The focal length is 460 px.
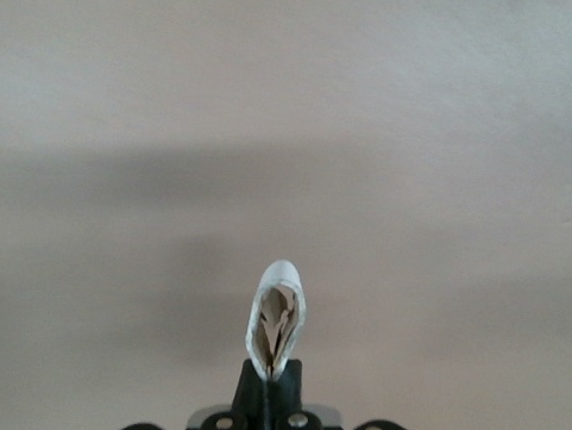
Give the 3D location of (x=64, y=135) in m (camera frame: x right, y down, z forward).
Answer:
(-0.119, -0.043, 0.250)

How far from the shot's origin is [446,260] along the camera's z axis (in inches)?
9.53

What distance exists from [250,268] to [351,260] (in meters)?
0.055

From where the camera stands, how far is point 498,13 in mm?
215

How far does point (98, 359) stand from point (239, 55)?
0.193m

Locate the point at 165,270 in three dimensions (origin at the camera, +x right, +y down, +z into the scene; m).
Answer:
(-0.067, 0.031, 0.259)

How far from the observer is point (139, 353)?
27.2 cm

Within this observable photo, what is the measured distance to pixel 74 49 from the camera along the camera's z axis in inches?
9.47

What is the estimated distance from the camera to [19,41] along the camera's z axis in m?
0.243

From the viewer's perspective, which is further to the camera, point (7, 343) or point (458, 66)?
point (7, 343)

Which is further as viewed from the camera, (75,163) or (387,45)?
(75,163)

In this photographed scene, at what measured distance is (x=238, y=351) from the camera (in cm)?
26.5

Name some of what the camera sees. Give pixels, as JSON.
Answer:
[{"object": "pale band", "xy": [276, 331]}]

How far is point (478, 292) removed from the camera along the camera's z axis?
0.799 ft

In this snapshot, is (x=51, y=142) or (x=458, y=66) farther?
(x=51, y=142)

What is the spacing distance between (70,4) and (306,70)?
12.5 cm

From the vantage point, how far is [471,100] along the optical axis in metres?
0.225

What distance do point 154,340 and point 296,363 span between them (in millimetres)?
141
